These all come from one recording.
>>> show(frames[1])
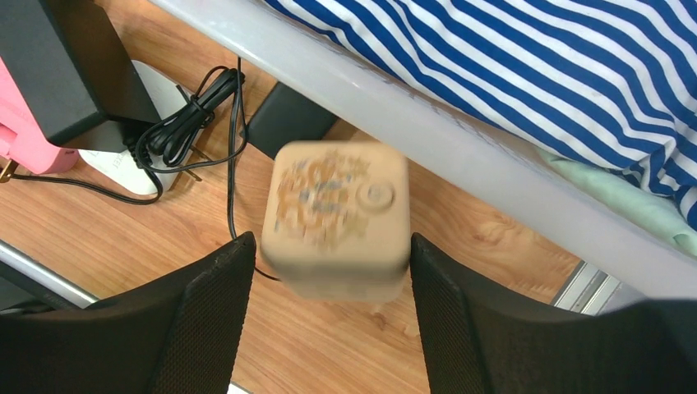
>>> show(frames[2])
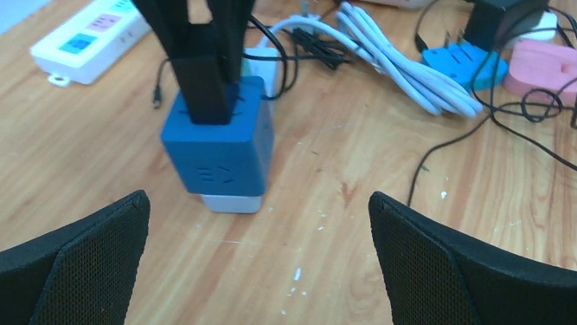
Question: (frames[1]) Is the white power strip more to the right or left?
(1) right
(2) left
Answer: 2

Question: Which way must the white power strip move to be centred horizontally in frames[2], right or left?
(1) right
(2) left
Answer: 1

